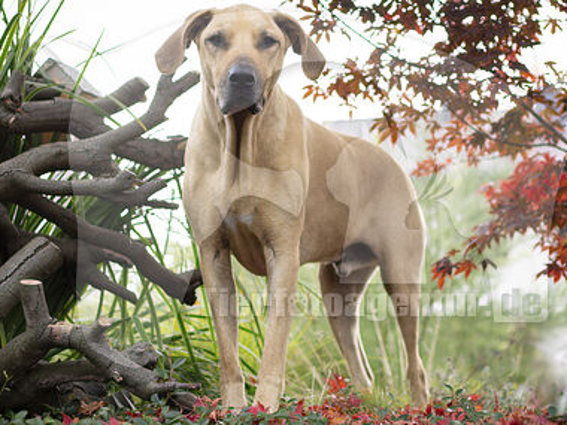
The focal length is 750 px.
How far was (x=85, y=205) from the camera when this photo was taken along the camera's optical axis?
3.33m

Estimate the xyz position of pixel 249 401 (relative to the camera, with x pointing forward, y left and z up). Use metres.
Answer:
(3.12, 0.14, -0.79)

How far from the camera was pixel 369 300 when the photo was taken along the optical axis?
3.52m

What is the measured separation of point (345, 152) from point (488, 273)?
0.84 m

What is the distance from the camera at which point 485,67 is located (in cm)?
309

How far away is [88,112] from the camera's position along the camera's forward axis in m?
3.35

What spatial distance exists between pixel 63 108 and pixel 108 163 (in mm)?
381

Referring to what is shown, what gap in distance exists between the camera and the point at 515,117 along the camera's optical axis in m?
3.18

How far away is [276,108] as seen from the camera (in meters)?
2.79

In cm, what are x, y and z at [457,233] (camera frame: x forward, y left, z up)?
(324, -76, -9)

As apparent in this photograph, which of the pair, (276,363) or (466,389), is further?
(466,389)

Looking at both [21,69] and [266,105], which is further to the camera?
[21,69]

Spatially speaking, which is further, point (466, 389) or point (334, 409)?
point (466, 389)

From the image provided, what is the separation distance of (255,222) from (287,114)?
1.47 feet

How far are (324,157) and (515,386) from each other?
5.10 feet

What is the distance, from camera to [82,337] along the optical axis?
2547mm

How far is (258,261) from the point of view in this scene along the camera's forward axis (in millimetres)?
2876

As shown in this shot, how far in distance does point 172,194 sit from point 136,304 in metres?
0.54

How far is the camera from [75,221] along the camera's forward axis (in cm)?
315

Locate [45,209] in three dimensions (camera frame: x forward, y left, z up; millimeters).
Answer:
(3087, 972, 12)

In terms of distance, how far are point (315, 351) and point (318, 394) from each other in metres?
0.45
